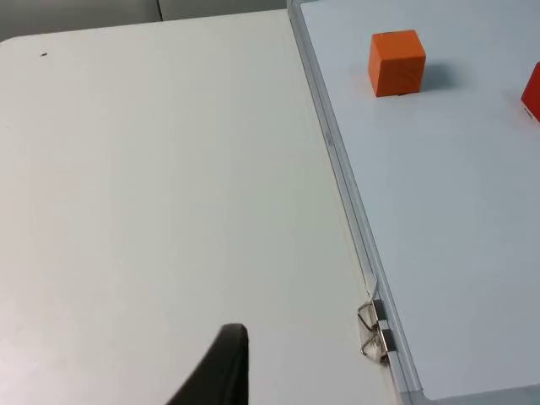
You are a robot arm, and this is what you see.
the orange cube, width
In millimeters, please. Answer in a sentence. A grasp on the orange cube requires a jaw opening of about 64mm.
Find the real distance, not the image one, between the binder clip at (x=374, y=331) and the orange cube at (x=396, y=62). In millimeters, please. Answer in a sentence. Taking depth into account, the binder clip and the orange cube are 295mm apart.
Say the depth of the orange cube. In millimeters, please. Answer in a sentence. In camera coordinates, the orange cube has a depth of 556mm.
